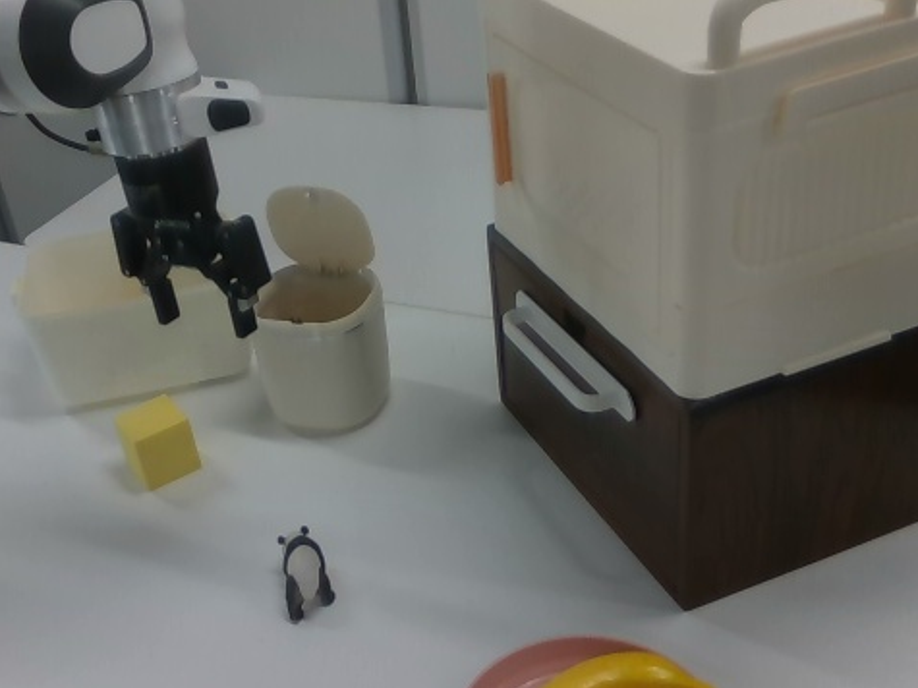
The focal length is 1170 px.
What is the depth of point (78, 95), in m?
0.797
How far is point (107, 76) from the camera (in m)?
0.800
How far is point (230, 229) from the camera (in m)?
0.919
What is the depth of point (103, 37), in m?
0.794
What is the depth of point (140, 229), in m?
0.979
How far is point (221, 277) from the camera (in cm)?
94.8
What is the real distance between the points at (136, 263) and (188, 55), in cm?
20.5
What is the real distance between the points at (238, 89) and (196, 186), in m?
0.082
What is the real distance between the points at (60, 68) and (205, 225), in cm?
19.3
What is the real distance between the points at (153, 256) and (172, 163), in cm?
10.1
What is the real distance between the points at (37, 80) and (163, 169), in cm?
14.5
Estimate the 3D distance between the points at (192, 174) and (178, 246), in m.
0.063
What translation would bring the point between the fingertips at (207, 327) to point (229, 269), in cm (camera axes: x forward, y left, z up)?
-4.4, -2.4, 4.6
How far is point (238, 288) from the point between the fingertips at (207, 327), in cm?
7.3
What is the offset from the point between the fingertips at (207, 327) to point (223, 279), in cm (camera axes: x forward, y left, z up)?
-6.1, -2.1, 3.7
